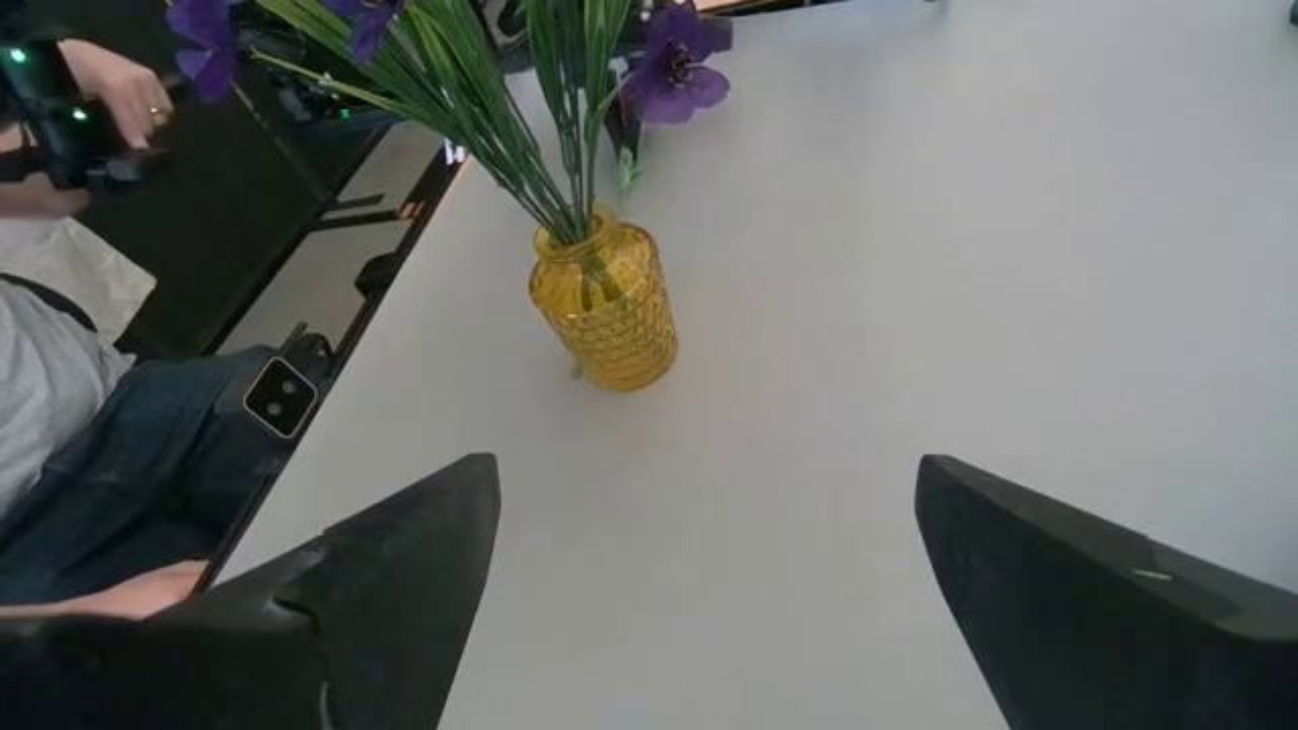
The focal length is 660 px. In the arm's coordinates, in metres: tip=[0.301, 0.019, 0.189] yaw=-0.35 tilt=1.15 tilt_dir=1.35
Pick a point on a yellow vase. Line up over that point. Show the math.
Yellow vase: pixel (603, 305)
Where the gripper would land: below the picture
Offset right in the picture ≈ -0.070 m
Offset up in the picture ≈ 0.196 m
Picture right, in the arm's axes = (cos(yaw), sin(yaw)) = (cos(-0.35), sin(-0.35)) = (0.939, -0.343)
Picture up, in the arm's axes = (-sin(yaw), cos(yaw)) = (0.343, 0.939)
Move = offset right · picture right + offset up · picture up = -0.070 · (0.939, -0.343) + 0.196 · (0.343, 0.939) = (0.001, 0.208) m
New position = tip + move = (0.301, 0.019) + (0.001, 0.208) = (0.302, 0.227) m
Distance to move = √(0.001² + 0.208²) = 0.208 m
Lined up already (within 0.02 m)? 0.208 ≥ 0.02, so no
